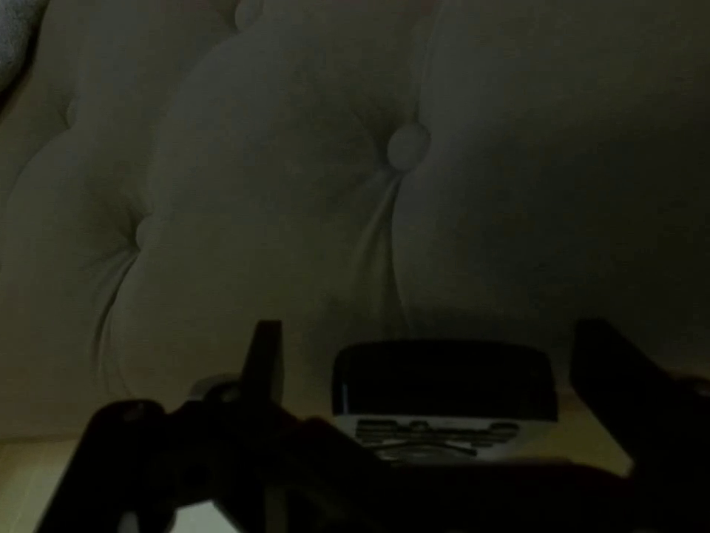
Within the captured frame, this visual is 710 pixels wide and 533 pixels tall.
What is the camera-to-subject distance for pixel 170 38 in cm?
30.5

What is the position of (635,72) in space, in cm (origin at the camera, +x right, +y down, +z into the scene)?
(8.3, -5.7, 16.5)

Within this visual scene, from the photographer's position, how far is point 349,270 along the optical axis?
205mm

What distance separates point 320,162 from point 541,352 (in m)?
0.114

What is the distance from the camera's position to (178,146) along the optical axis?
0.901 ft

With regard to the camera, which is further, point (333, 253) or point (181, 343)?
point (181, 343)

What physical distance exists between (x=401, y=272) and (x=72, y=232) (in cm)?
22.0

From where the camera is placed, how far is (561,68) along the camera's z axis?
0.178m

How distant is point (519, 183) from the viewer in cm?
17.7

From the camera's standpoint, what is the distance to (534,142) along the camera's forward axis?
6.96 inches

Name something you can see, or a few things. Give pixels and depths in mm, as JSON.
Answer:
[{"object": "black remote control", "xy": [444, 377], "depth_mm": 158}]

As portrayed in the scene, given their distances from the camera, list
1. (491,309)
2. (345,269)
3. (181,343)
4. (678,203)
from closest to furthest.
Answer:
(678,203) → (491,309) → (345,269) → (181,343)

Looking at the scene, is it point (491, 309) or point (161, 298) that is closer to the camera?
point (491, 309)

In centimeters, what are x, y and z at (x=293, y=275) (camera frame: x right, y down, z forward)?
(-2.5, 0.3, 21.8)

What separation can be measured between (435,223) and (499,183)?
0.025 metres

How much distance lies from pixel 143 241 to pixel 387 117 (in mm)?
149

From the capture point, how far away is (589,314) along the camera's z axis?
0.562 feet

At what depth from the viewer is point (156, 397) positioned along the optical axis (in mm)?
260
